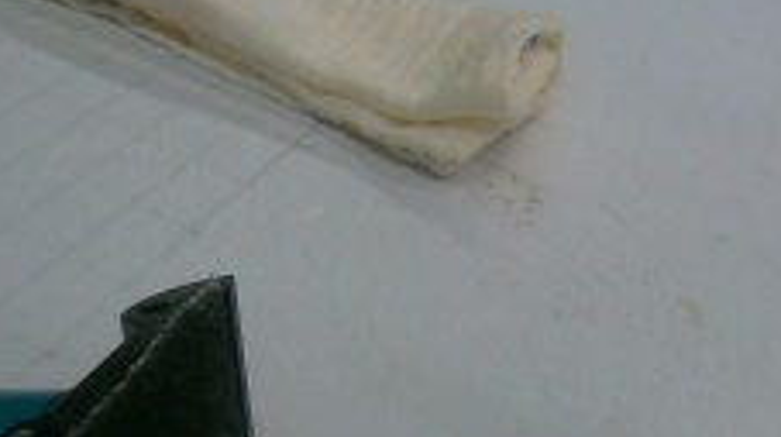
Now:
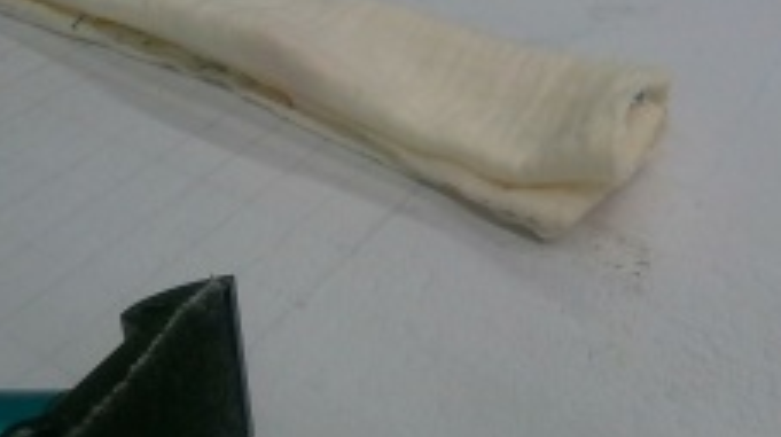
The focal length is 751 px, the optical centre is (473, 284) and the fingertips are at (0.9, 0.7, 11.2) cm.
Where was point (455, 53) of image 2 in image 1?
out of view
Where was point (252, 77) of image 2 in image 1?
[146, 12]
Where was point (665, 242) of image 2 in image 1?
[556, 181]
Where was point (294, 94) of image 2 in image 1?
[189, 30]
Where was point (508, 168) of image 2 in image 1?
[405, 104]
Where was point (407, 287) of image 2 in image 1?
[304, 217]
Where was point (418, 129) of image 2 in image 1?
[316, 66]
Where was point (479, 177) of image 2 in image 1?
[377, 114]
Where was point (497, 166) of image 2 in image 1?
[394, 103]
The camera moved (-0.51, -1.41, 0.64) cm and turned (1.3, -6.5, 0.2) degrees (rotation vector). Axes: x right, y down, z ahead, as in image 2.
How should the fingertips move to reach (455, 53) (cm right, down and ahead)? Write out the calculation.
Same point in image 1: out of view, so can't triangulate
Depth by eye ≈ 25.9 cm
Right of the camera = (x − centre x) × depth / focal length = (455 − 473) × 25.9 / 751 = -0.6 cm
Down from the camera = (y − centre y) × depth / focal length = (53 − 284) × 25.9 / 751 = -8.0 cm
From the fingertips = (right, down, depth) − fingertips = (-0.6, -8.0, 25.9) − (0.9, 0.7, 11.2) = (-1.5, -8.7, 14.7) cm
If I closed now, would that point be between the fingertips? no
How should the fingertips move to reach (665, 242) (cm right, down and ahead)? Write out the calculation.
Same point in image 1: (556, 181)
Lens distortion: small
Corrected for the turn = (556, 181) rotated by (-1.3, 6.5, -0.2) degrees = (643, 196)
Shift in y = 196 − 242 = -46 px
Pixels from centre = 196 − 284 = -88 px
Depth = (focal length × move down − pixels from centre × move ahead) / shift = (751 × (-1.41) − (-88) × 0.64) / (-46) = (-1058.91 − (-56.32)) / (-46) = -1002.59 / (-46) = 21.8 cm
Right of the camera = (x − centre x) × depth / focal length = (665 − 473) × 21.8 / 751 = 5.6 cm
Down from the camera = (y − centre y) × depth / focal length = (242 − 284) × 21.8 / 751 = -1.2 cm
From the fingertips = (right, down, depth) − fingertips = (5.6, -1.2, 21.8) − (0.9, 0.7, 11.2) = (4.7, -1.9, 10.6) cm
If I closed now, would that point be between the fingertips? no
